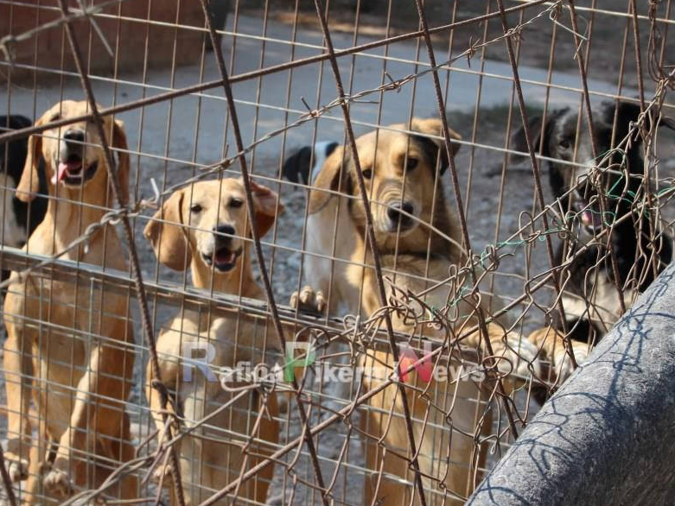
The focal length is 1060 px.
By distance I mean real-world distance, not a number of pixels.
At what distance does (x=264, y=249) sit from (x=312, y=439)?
3.64 m

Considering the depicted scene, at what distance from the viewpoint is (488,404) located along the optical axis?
7.06 ft

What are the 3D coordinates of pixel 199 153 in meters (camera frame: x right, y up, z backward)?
(-1.01, 0.73, -7.68)

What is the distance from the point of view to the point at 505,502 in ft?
5.17

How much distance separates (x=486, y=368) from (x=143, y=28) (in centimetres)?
825

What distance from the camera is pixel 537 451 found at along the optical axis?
1659mm

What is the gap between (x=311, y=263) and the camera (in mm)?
4374

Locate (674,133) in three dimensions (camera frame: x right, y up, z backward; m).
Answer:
(2.67, 0.95, -8.46)

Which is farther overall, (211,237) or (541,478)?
(211,237)

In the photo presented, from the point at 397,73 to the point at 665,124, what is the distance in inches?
226

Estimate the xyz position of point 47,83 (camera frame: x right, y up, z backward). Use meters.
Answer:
(-2.47, 1.44, -8.92)

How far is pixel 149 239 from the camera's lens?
3823 mm

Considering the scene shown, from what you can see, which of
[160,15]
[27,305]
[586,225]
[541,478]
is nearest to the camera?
[541,478]

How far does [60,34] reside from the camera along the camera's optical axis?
8350mm

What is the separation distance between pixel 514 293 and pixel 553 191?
73.8 inches

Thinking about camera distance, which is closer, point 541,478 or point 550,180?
point 541,478

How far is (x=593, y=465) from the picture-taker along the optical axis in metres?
1.65

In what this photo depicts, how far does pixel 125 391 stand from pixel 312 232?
3.40ft

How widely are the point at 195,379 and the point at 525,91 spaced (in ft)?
23.1

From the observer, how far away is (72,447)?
11.4 ft

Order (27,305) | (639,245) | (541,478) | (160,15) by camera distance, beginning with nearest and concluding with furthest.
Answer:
(541,478) < (639,245) < (27,305) < (160,15)

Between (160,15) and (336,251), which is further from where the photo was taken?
(160,15)

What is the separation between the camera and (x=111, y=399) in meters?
3.10
